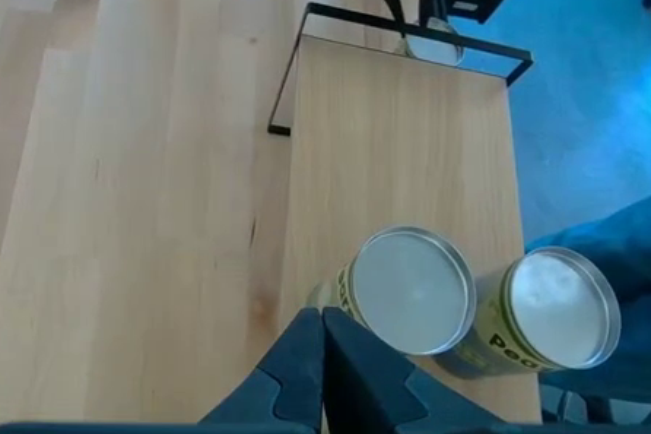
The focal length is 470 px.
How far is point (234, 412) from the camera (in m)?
0.061
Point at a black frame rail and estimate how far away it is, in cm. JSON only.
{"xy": [320, 9], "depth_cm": 37.7}
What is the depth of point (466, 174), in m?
0.396
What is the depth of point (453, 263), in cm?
25.4
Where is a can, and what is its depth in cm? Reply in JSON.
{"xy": [548, 316], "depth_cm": 25.6}
